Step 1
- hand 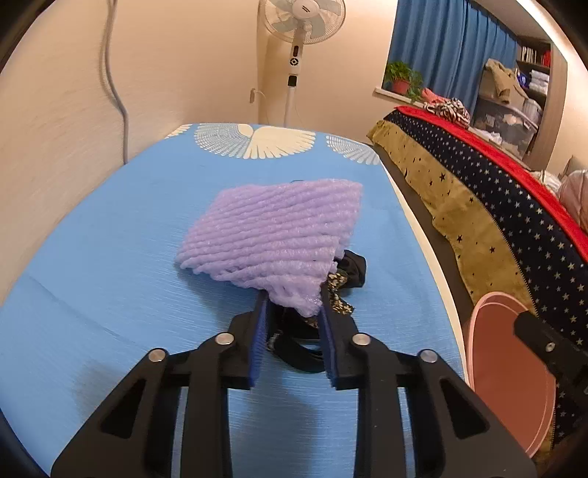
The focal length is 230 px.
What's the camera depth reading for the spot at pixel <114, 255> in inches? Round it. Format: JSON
{"result_in": 7}

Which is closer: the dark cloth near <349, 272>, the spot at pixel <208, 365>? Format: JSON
{"result": "spot at pixel <208, 365>"}

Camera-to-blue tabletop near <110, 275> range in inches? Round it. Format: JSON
{"result_in": 6}

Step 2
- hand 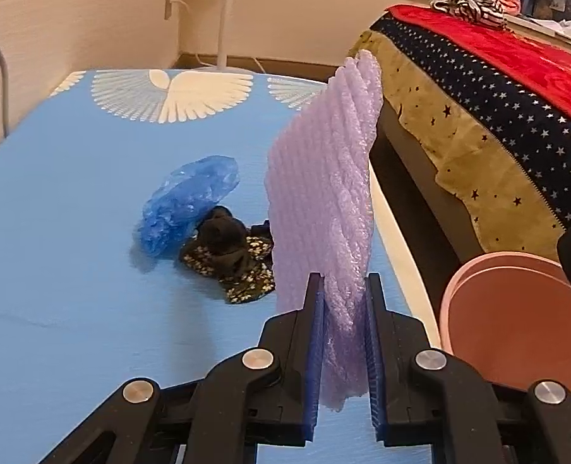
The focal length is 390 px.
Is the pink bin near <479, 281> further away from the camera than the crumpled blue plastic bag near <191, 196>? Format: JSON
{"result": true}

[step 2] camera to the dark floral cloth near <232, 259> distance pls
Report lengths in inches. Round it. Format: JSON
{"result_in": 11}

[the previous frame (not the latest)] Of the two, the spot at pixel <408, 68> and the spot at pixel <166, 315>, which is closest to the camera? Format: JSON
{"result": "spot at pixel <166, 315>"}

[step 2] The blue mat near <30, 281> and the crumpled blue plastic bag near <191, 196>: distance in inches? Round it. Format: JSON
{"result_in": 6}

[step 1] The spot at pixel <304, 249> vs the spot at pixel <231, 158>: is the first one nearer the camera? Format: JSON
{"result": true}

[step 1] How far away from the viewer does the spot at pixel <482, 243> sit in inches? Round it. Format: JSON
{"result_in": 14}

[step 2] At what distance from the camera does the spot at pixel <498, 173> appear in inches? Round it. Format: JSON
{"result_in": 20}

